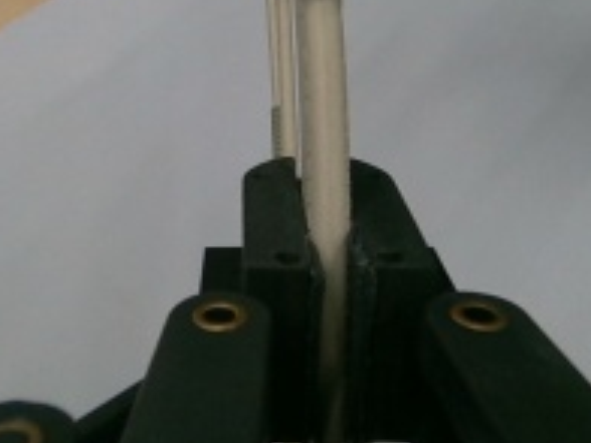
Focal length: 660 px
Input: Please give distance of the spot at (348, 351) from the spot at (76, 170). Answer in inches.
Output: 12.2
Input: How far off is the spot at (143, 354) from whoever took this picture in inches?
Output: 11.4
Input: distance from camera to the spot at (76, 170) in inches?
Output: 14.2
